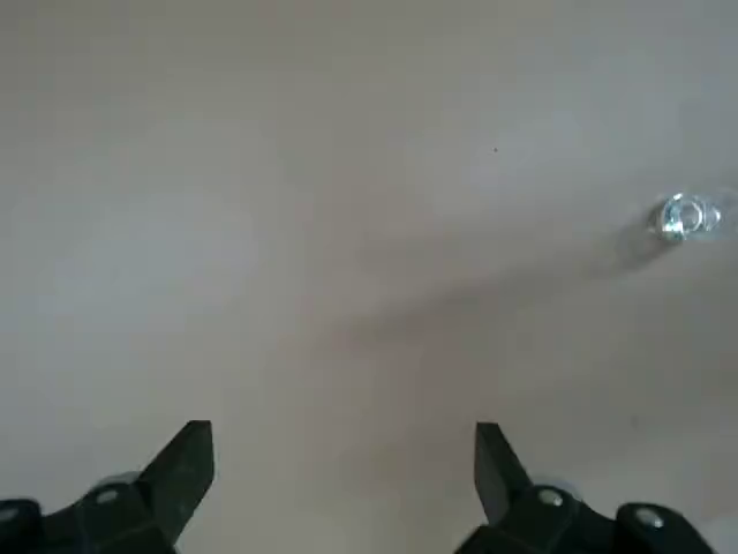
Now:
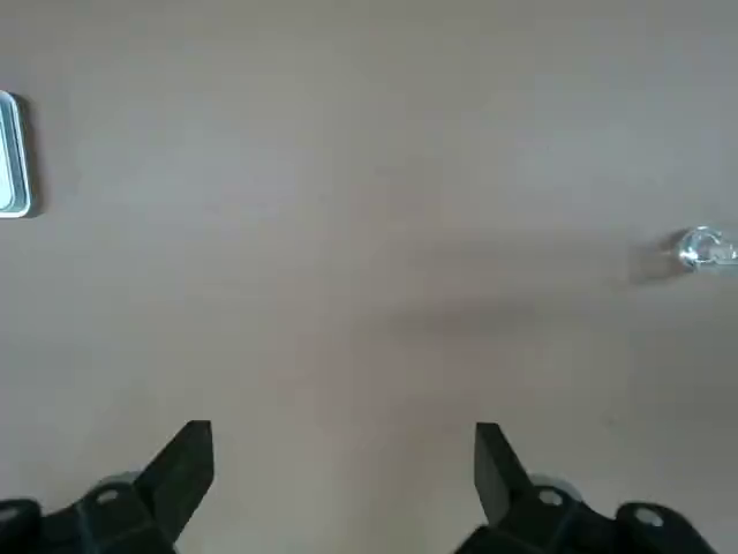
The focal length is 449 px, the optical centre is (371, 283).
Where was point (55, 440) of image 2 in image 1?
out of view
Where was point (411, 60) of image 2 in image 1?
[335, 87]
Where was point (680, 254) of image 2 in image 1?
[664, 228]
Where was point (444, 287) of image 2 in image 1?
[428, 322]
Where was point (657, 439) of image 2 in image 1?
[692, 428]
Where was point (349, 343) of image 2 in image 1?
[339, 409]
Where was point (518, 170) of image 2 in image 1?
[477, 178]
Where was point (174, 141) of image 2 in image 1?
[88, 229]
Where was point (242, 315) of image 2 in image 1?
[210, 408]
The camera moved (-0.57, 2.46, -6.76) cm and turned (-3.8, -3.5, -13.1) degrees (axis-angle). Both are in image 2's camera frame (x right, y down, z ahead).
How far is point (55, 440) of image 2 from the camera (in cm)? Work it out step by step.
Match in image 1: out of view, so can't triangulate
Depth ~ 61.4 cm
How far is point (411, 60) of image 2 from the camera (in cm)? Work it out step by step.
Match in image 1: (335, 87)
Lens distortion: small
Corrected for the turn = (335, 87) rotated by (3.8, 3.5, 13.1) degrees = (412, 51)
Disparity in y = 51 - 60 = -9 px, too small to triangulate
Depth ~ 56.0 cm
